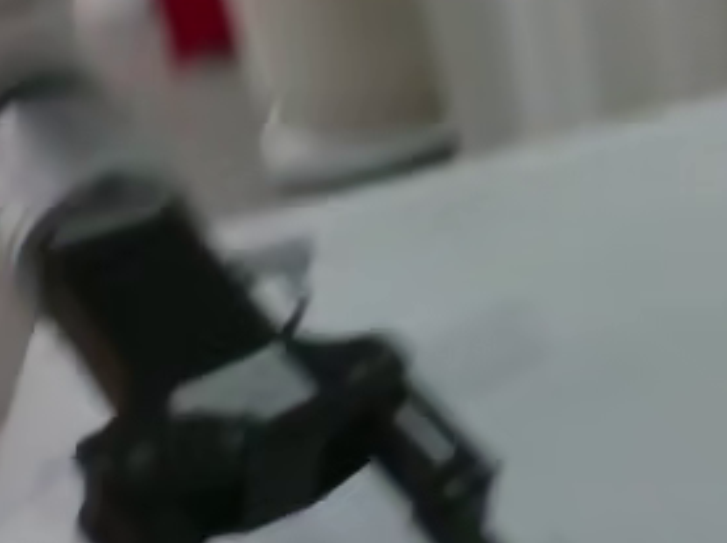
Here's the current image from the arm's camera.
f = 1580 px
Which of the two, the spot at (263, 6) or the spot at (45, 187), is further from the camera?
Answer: The spot at (263, 6) is the farther one.
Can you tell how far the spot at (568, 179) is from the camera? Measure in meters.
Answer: 0.71 m.
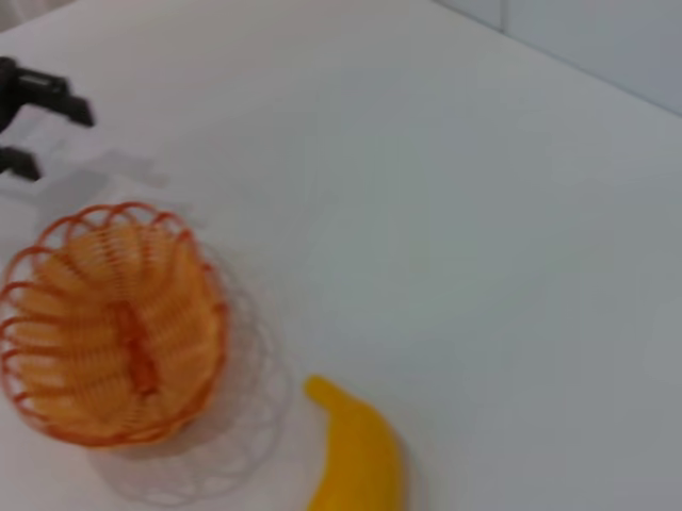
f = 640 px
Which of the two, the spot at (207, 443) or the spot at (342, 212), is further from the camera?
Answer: The spot at (342, 212) is the farther one.
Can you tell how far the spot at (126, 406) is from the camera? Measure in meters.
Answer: 0.36 m.
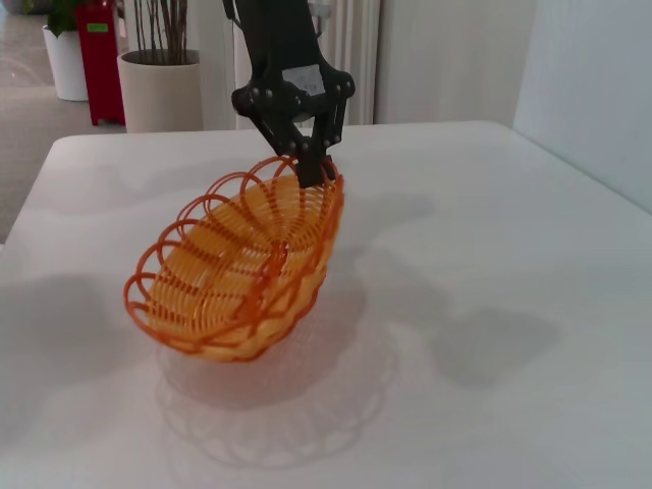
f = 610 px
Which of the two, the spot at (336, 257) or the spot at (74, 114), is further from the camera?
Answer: The spot at (74, 114) is the farther one.
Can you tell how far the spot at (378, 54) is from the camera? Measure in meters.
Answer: 1.59 m.
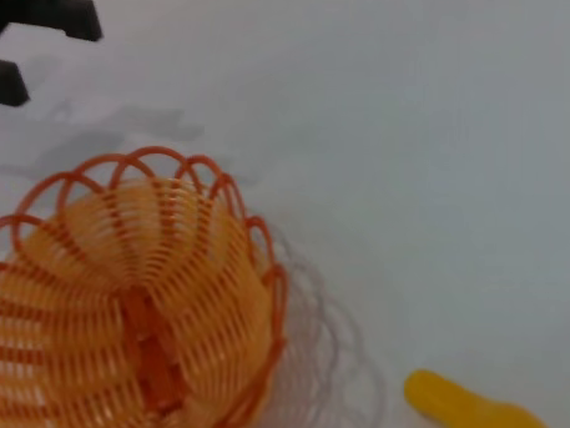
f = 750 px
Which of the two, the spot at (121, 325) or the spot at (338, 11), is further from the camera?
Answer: The spot at (338, 11) is the farther one.
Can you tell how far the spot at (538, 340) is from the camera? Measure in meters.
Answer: 0.26 m.
